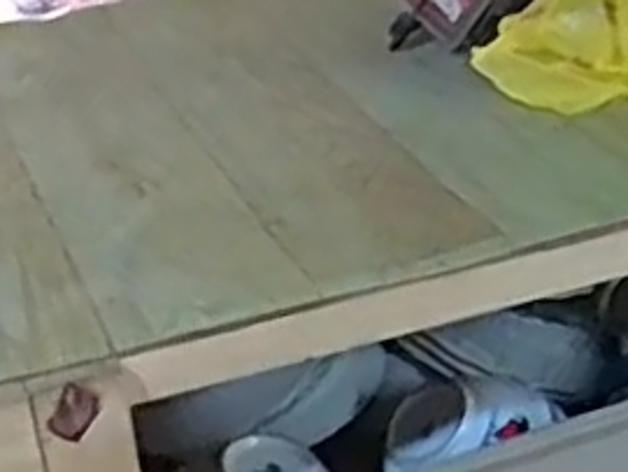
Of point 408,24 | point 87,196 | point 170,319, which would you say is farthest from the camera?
point 408,24

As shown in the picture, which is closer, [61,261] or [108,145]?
[61,261]

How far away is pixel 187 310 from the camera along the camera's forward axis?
0.750 m

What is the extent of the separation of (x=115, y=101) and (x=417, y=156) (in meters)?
0.238

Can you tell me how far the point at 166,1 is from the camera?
1.165 m

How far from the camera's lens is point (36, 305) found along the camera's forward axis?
772 mm

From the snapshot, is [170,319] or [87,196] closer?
[170,319]

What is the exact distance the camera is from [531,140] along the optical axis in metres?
0.916

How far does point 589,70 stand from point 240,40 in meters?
0.298

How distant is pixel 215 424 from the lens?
1025mm

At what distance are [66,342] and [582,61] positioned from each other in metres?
0.430

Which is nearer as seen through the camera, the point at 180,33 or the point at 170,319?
the point at 170,319

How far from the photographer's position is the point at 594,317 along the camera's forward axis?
1.129 meters

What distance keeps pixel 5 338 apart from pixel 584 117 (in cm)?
43.8

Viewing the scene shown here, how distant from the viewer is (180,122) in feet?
3.179

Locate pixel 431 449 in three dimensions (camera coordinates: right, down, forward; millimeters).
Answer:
(88, 161, 1004)

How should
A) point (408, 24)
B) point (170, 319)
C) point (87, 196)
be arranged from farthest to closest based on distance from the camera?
point (408, 24)
point (87, 196)
point (170, 319)

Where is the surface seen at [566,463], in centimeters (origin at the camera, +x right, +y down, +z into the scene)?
(18.3, 16.5, 96.5)

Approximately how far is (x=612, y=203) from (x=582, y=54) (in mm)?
160

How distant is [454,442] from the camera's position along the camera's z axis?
3.262ft

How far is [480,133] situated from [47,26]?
0.392 meters

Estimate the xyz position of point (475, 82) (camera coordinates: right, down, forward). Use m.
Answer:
(0.119, -0.113, 0.993)

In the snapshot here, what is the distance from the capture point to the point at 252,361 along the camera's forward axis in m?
0.753
